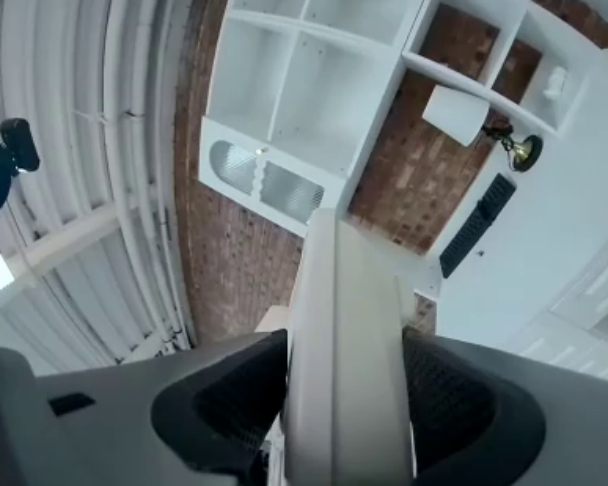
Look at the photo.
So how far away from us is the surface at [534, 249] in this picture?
Approximately 0.405 m.
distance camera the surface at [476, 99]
Depth: 0.505 m.
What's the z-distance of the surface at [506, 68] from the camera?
It's about 0.535 m away.
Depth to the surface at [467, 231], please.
0.768 m or so.
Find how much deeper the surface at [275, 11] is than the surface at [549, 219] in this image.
Around 0.371 m, I think.
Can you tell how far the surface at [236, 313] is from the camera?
2.273 m from the camera.
